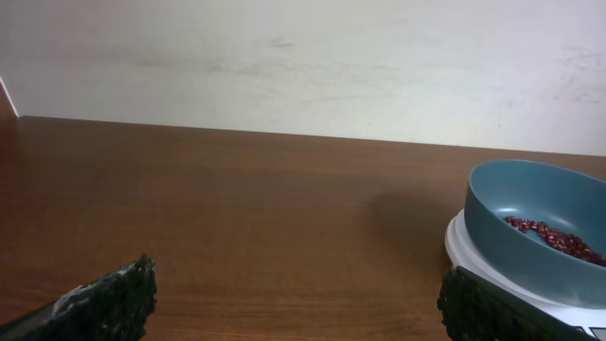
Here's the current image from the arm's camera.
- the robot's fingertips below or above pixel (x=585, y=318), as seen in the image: above
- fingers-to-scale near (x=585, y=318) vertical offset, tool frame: down by 161 millimetres
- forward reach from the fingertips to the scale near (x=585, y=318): 113 millimetres
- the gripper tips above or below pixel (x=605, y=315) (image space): above
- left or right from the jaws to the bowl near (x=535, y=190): right
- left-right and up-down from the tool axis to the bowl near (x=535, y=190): right by 268 millimetres / down by 103 millimetres
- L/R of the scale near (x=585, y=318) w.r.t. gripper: right
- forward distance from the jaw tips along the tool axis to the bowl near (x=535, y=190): 236 millimetres
